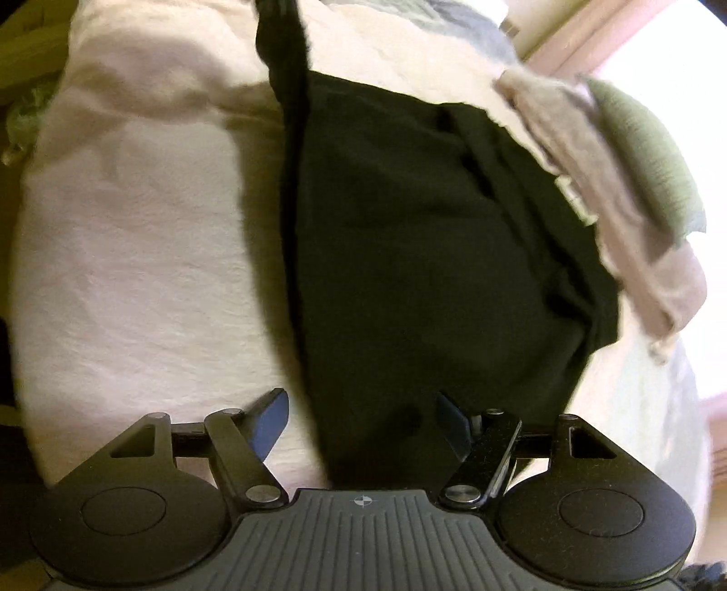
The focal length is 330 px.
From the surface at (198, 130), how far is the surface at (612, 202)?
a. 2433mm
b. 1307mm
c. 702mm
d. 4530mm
c. 702mm
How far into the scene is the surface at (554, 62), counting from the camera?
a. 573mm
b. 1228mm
b. 1228mm
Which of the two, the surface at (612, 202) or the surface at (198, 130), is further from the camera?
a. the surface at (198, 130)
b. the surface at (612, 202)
b. the surface at (612, 202)
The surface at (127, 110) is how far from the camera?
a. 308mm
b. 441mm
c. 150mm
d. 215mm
c. 150mm
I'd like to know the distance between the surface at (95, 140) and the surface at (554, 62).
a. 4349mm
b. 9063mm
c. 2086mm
c. 2086mm
